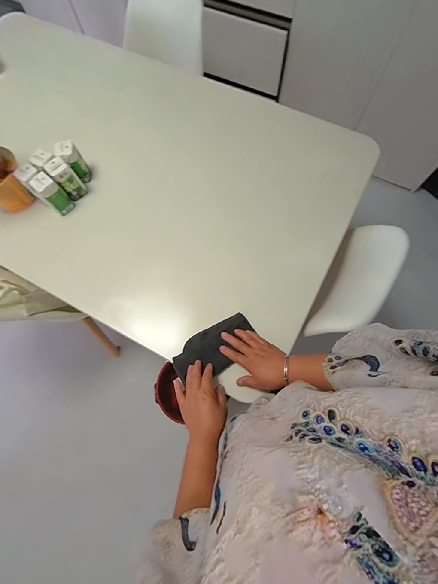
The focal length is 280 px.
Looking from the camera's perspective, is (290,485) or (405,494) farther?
(290,485)

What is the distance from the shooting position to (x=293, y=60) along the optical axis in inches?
51.93

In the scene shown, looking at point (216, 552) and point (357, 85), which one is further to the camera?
point (357, 85)

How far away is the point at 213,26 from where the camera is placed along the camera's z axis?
53.80 inches

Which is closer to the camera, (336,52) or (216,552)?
(216,552)

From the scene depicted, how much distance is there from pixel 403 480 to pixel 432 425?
0.051 meters

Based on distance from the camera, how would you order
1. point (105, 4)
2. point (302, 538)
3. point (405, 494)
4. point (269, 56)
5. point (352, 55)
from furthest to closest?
point (105, 4) > point (269, 56) > point (352, 55) > point (302, 538) > point (405, 494)

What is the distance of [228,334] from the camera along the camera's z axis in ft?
2.006

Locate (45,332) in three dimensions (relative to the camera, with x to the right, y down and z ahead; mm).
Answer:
(-1261, 295, 2060)

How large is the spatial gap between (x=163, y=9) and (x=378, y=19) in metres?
0.824

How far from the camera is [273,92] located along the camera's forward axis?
1.464m

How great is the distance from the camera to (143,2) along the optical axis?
40.71 inches

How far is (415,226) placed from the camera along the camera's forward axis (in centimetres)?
165.5

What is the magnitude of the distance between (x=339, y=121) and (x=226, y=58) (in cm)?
66.7

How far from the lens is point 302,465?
23.7 centimetres

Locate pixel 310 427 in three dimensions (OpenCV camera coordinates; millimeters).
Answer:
(88, 130, 271)

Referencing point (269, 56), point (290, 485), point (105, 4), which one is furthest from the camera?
point (105, 4)

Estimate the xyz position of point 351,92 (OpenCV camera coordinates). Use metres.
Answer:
(0.618, -0.931, 1.324)

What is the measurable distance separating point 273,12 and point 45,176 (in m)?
1.236

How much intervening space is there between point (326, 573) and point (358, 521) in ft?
0.124

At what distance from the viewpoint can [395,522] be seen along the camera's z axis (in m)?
0.170

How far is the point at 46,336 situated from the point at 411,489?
7.872ft

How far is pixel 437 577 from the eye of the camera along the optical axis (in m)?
0.146
